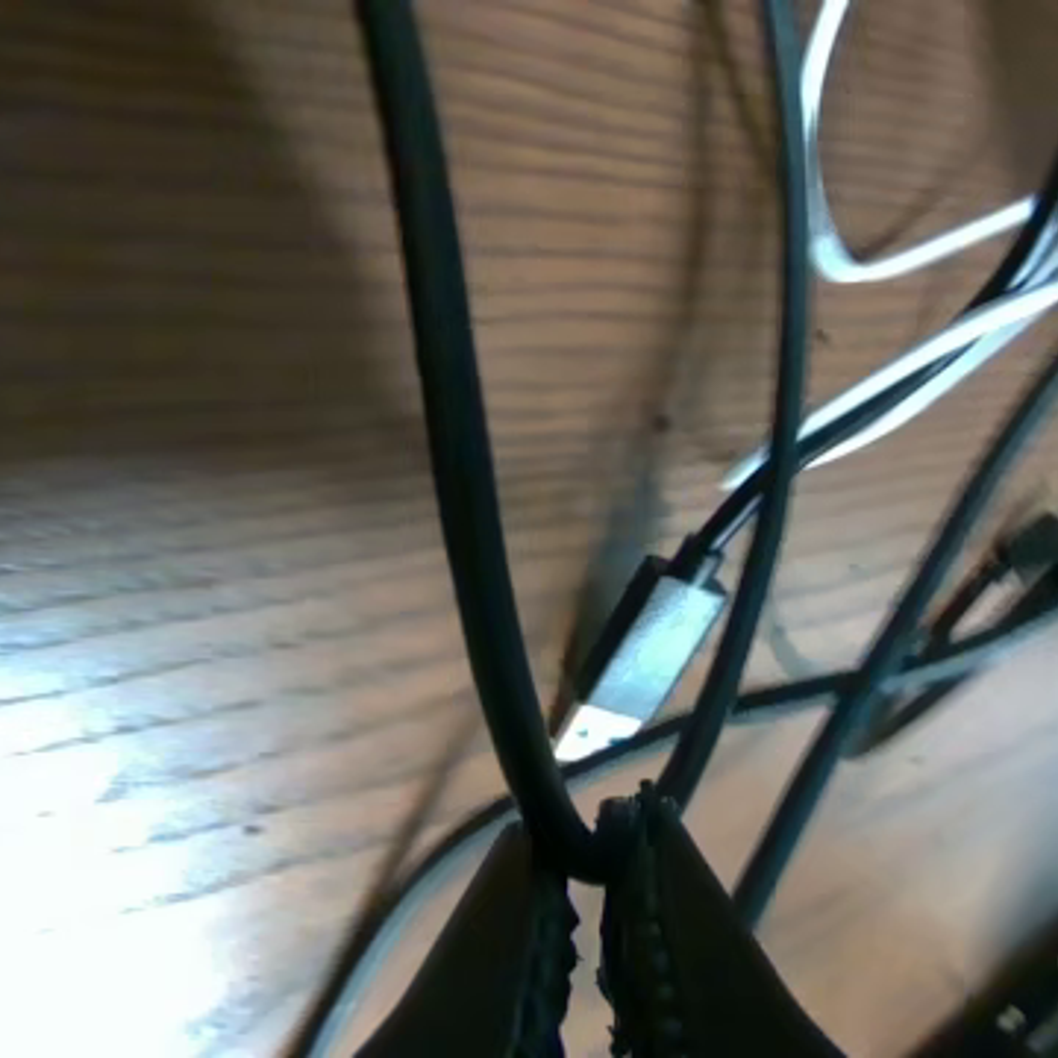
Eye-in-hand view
how long is the thing, the plug at (x=668, y=606)
In inches, please. Answer in JSON.
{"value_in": 1.5}
distance from camera to the plug at (x=668, y=606) in inches? Answer in JSON.
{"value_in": 6.6}
